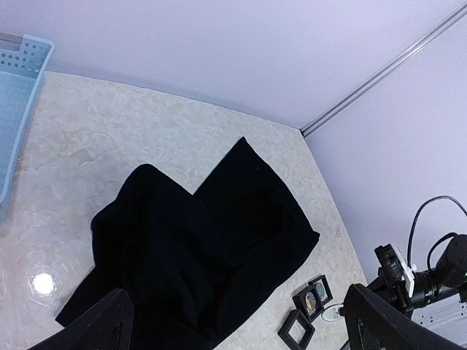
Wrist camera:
How far laterally do the gripper fingers have to travel to be aligned with the cloth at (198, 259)?
A. right by 46 millimeters
B. left by 46 millimeters
B. left by 46 millimeters
The cloth: still ahead of the fingertips after they advance 400 millimeters in the direction they face?
A. No
B. Yes
A. No
